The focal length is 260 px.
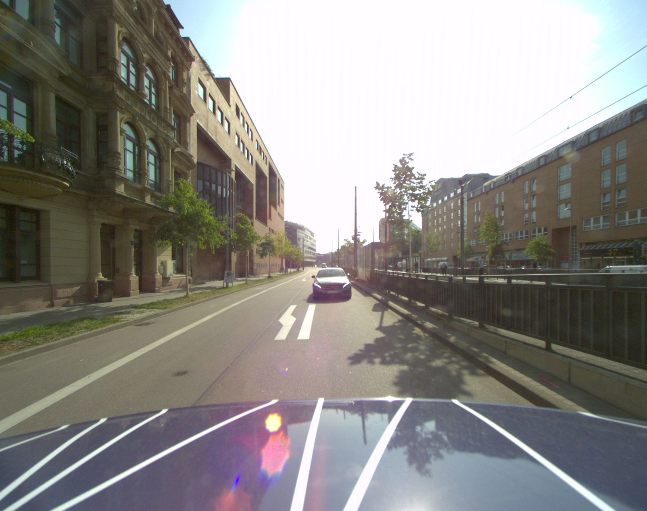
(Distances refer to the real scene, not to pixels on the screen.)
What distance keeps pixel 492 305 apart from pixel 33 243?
13999 mm

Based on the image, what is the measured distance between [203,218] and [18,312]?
680cm

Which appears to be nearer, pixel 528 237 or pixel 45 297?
pixel 45 297

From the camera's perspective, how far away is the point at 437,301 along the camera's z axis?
6432 mm

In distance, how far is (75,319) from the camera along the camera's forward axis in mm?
8148

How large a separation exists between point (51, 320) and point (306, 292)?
37.0 feet

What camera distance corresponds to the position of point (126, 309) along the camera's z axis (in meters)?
10.1

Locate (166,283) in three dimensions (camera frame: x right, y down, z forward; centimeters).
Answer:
(-960, 176, 1574)

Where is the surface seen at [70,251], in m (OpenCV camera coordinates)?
(-9.80, -0.13, 10.03)

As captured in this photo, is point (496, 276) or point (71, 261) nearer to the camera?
point (71, 261)

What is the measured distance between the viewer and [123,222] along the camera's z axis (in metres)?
12.7

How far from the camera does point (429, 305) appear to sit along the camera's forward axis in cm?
693

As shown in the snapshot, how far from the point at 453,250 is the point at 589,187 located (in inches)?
1467

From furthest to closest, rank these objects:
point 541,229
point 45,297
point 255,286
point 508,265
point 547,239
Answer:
point 508,265 > point 541,229 > point 547,239 > point 255,286 > point 45,297

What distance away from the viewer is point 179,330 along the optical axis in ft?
23.8

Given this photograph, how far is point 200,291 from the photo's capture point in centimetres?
1674

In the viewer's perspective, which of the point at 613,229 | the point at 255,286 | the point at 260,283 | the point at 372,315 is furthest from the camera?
the point at 613,229

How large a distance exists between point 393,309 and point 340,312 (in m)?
1.77

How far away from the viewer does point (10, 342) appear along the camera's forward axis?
570cm

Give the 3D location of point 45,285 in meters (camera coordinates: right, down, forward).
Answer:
(-9.99, 1.08, 9.22)

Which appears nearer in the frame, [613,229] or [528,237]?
[613,229]

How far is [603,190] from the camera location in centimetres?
3300

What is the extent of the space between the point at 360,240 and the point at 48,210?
26.5m
